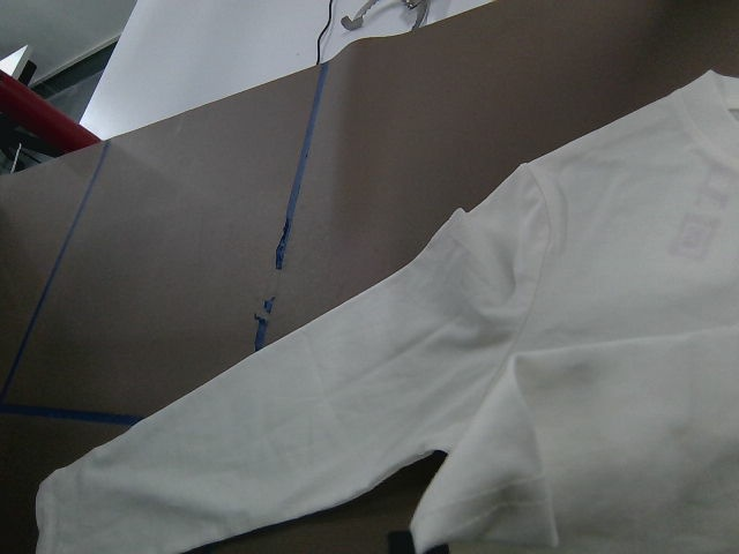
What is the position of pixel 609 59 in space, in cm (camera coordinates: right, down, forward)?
(18.0, -16.4, 40.4)

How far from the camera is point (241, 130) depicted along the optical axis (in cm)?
62.3

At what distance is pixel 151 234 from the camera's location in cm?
62.5

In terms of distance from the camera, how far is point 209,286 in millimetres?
529

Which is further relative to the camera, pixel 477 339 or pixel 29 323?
pixel 29 323

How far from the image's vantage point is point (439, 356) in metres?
0.368

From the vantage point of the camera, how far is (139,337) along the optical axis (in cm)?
55.1

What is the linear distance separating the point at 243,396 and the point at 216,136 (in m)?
0.346

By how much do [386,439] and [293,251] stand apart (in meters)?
0.203

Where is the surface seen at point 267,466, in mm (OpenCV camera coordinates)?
(-78, 145, 402)

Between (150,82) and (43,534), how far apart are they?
85.7cm

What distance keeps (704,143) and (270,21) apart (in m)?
0.775

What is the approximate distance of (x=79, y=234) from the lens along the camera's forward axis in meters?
0.719

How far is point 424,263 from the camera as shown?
407 mm

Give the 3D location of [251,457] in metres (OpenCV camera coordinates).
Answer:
(-0.093, 0.142, 0.414)

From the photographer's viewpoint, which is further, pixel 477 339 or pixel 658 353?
pixel 477 339

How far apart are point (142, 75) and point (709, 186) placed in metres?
1.088

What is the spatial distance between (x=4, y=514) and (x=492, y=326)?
53.6cm

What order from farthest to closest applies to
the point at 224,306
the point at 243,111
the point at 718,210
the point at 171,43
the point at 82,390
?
the point at 171,43, the point at 243,111, the point at 82,390, the point at 224,306, the point at 718,210

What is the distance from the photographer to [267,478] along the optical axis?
1.305ft

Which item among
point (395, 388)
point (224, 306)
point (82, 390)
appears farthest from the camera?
point (82, 390)

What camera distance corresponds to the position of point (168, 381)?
500 mm
